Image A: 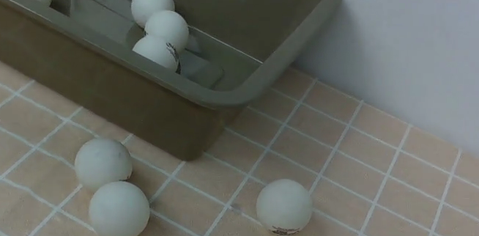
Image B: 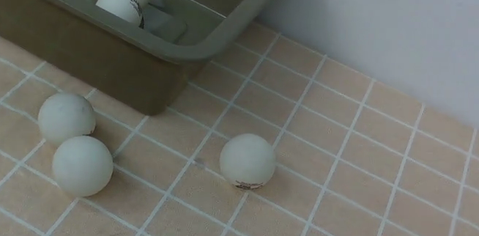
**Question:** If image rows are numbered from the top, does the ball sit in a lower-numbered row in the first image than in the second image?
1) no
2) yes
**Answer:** 1)

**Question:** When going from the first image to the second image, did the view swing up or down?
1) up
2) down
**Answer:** 2)

